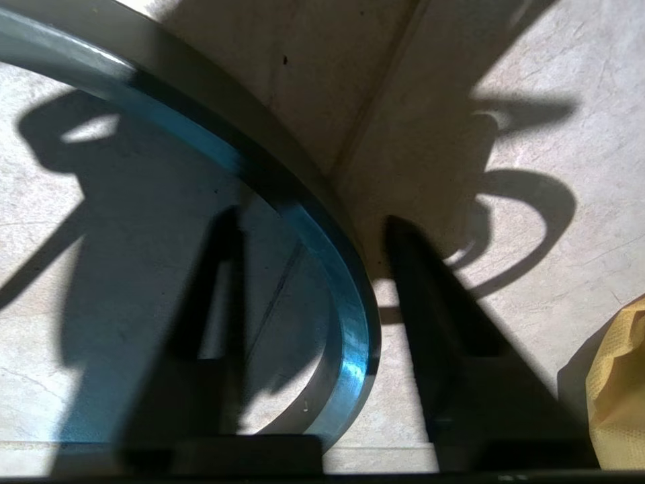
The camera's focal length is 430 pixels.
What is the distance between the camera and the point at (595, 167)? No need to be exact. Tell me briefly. Around 0.14 meters.
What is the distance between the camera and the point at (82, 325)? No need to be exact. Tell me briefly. Around 0.15 meters.
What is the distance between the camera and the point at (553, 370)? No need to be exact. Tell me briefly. Around 0.21 meters.
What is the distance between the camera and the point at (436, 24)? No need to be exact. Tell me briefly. Around 0.10 meters.
